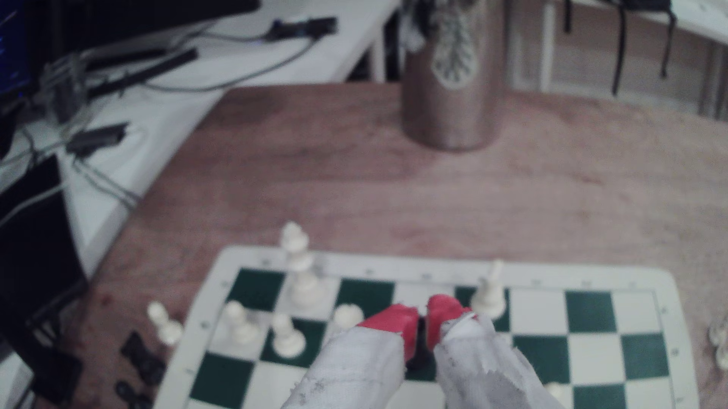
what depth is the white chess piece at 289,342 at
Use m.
Estimated at 0.263m.
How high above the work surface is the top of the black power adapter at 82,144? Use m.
It reaches 0.016m.
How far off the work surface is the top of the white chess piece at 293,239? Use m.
It reaches 0.062m.
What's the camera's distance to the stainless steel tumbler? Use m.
Roughly 0.390m.
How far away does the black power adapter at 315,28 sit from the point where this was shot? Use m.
Around 0.731m.
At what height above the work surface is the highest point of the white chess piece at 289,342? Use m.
It reaches 0.028m.
